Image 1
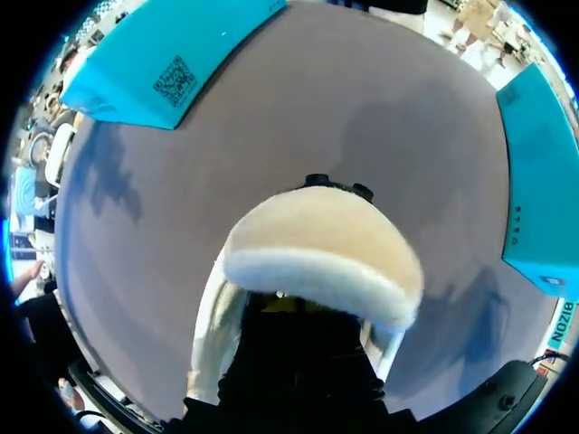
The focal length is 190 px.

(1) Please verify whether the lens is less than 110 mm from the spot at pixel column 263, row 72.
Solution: No
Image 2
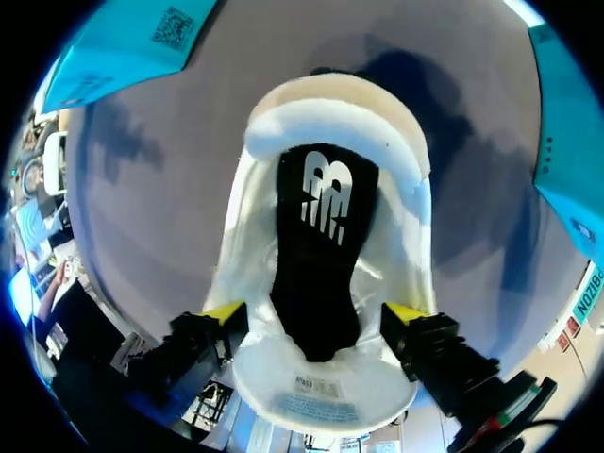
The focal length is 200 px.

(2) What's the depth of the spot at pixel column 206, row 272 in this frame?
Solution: About 207 mm
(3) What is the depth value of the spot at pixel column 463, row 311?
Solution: About 197 mm
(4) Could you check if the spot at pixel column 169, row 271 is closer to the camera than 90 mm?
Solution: No
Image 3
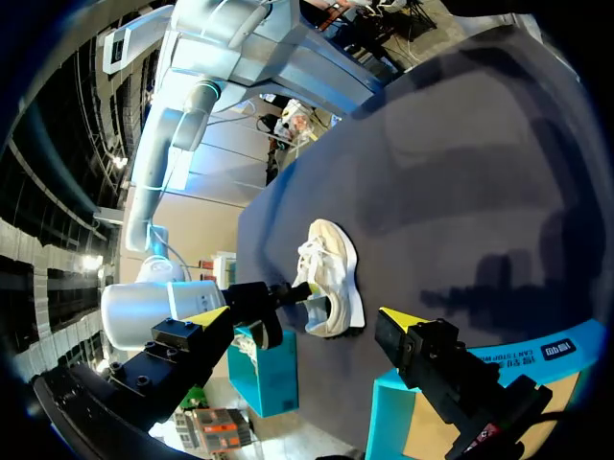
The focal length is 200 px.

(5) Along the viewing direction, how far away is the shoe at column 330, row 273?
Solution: About 409 mm
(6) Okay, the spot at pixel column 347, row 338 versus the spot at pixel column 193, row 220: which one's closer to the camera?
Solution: The spot at pixel column 347, row 338
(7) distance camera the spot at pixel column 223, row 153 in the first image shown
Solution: About 151 mm
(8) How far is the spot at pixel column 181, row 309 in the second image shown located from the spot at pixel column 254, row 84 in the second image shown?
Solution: About 320 mm
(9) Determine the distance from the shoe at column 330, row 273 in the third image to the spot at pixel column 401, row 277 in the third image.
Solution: About 144 mm
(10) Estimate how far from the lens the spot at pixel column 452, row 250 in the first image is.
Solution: About 137 mm
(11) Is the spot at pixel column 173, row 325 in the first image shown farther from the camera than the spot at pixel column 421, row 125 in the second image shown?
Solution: Yes
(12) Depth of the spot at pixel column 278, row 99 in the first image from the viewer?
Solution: About 151 mm
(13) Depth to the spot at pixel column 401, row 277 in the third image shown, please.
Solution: About 353 mm
